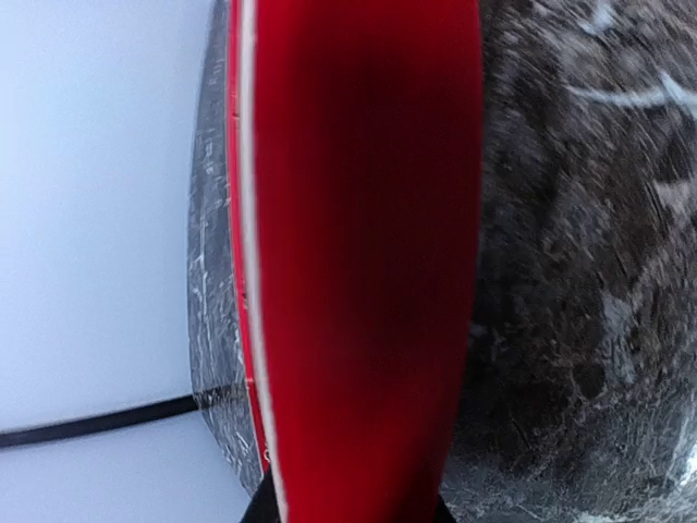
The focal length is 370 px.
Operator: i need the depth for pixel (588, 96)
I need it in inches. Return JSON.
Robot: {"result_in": 4.7}
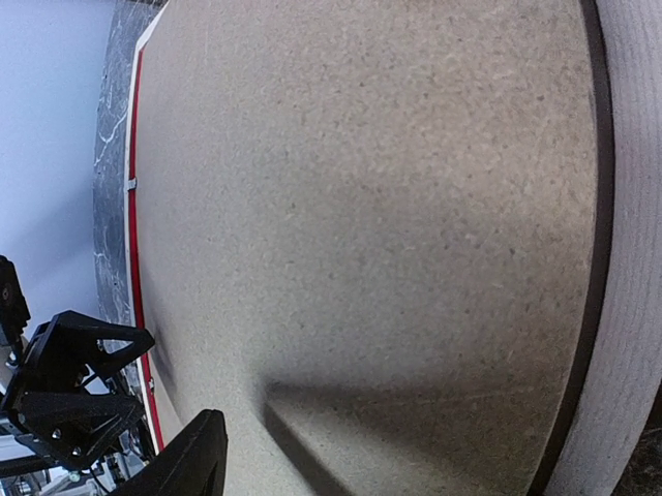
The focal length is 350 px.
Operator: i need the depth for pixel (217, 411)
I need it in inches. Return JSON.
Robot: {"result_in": 3.6}
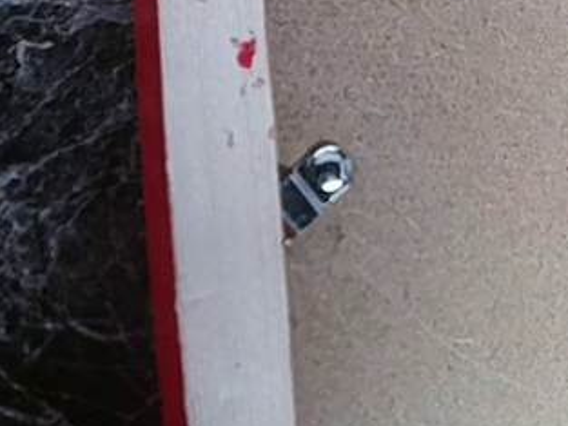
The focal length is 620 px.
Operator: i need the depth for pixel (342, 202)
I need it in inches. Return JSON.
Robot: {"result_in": 4.0}
